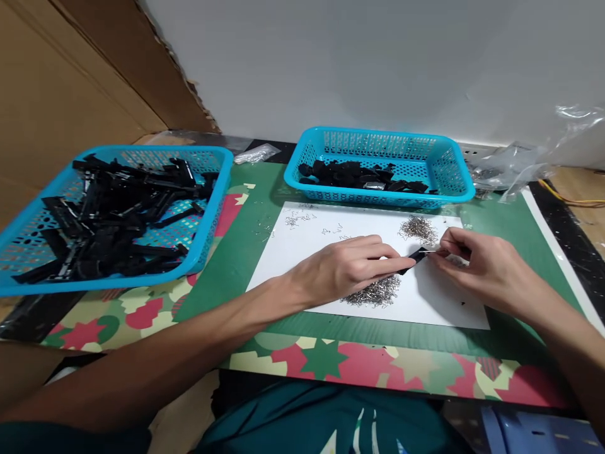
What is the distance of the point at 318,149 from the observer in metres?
0.404

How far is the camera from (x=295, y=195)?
359 millimetres

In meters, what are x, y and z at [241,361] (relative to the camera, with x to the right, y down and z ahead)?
(-0.061, 0.184, 0.228)

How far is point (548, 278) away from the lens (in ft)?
0.729

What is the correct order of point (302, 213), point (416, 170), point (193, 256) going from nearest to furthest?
1. point (193, 256)
2. point (302, 213)
3. point (416, 170)

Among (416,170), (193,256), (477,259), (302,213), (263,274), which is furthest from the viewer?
(416,170)

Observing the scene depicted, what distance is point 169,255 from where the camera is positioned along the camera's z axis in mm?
291

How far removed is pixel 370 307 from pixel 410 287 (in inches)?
2.50

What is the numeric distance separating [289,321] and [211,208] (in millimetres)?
205

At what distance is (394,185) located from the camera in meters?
0.275

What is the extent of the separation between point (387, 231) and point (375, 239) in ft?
0.288

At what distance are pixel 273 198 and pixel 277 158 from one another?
14.3cm

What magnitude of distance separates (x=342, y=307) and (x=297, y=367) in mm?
86

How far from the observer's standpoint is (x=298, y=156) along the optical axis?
333 mm

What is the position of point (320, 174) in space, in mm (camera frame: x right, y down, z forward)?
(29, -108, 311)

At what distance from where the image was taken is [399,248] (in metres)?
0.275

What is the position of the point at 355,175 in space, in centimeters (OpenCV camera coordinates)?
(7.8, -10.1, 28.4)

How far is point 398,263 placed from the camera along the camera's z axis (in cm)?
20.0

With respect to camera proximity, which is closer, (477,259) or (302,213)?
(477,259)

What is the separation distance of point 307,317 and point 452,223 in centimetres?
28.3

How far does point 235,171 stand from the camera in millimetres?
413

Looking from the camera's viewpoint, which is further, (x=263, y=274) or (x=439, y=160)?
(x=439, y=160)
